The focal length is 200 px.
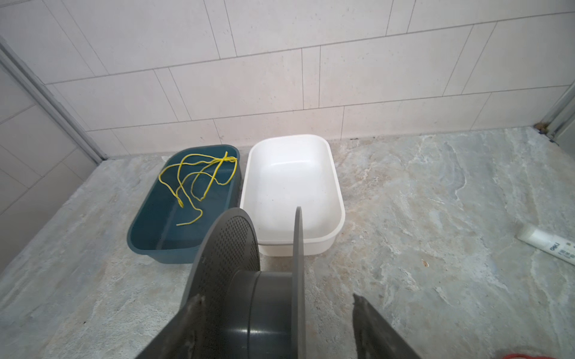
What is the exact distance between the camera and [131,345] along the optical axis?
0.929ft

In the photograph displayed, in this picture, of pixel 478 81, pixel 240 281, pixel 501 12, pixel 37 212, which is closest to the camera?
pixel 240 281

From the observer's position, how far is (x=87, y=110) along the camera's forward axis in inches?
21.04

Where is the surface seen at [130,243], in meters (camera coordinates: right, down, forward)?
(-0.226, 0.072, 0.312)

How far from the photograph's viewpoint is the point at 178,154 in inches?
17.73

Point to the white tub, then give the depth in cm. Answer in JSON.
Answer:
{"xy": [292, 186], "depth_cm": 42.9}

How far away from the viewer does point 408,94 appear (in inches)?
17.94

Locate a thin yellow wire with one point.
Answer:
[223, 161]

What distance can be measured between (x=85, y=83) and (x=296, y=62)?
507 millimetres

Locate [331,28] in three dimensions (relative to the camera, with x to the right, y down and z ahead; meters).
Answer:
(0.104, -0.292, 0.384)

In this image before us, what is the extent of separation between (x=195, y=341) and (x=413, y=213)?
1.268 ft

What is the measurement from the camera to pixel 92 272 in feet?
1.195

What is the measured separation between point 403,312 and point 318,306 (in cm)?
11.1

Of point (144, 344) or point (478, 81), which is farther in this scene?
point (478, 81)

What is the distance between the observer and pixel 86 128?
1.891ft

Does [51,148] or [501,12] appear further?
[51,148]

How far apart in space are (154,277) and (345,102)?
0.516 meters

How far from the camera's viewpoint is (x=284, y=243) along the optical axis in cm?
28.8

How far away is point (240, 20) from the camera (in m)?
0.384
